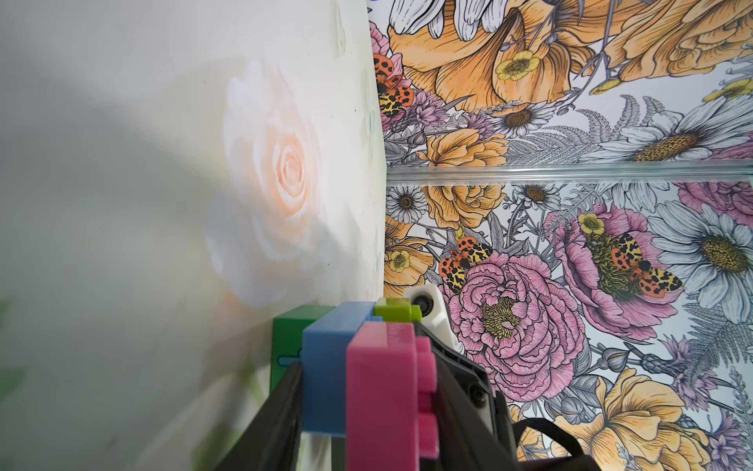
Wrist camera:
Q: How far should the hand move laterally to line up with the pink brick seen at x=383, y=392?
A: right by 0.4 centimeters
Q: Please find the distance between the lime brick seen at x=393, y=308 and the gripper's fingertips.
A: approximately 5.2 centimeters
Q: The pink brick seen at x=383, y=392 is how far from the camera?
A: approximately 6.5 centimeters
